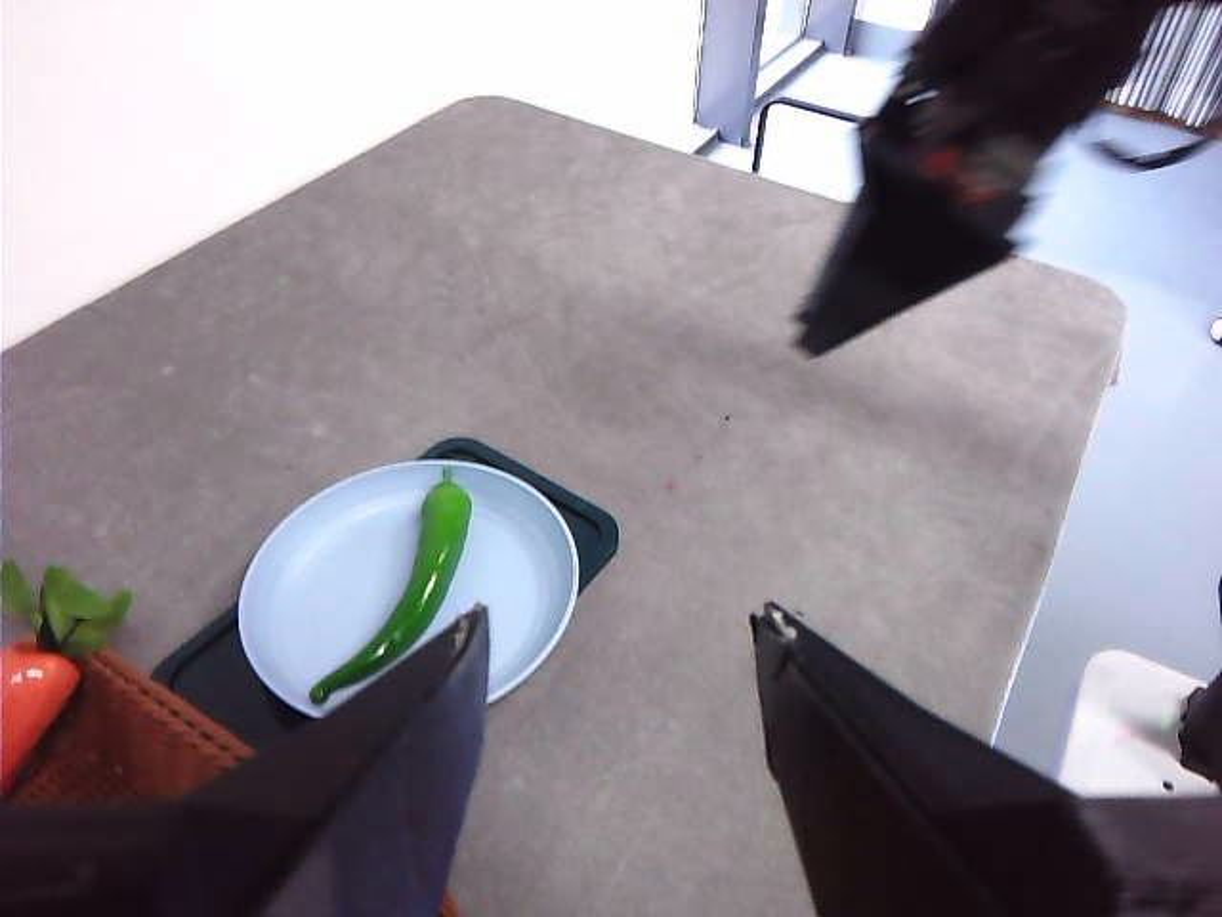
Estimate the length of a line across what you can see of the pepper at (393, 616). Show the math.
Actual size ≈ 14.5 cm
Edges: (354, 682), (467, 494)
Size in the image = √((467 - 354)² + (682 - 494)²) = 219 px
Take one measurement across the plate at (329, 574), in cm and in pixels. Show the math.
Actual size ≈ 20.5 cm
Edges: (238, 598), (577, 571)
Size in the image = √((577 - 238)² + (598 - 571)²) = 340 px
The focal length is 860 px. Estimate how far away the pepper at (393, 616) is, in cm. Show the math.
Distance = focal length × actual size / size in the image = 860 × 14.5 / 219 = 56.9 cm
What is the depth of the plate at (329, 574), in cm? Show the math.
Distance = focal length × actual size / size in the image = 860 × 20.5 / 340 = 51.9 cm
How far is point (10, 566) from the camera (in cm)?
44.0
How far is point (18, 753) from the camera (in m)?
0.417
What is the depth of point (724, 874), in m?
0.441
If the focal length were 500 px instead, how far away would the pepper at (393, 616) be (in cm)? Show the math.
Distance = focal length × actual size / size in the image = 500 × 14.5 / 219 = 33.1 cm
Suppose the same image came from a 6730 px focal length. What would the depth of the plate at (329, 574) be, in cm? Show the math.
Distance = focal length × actual size / size in the image = 6730 × 20.5 / 340 = 405.8 cm
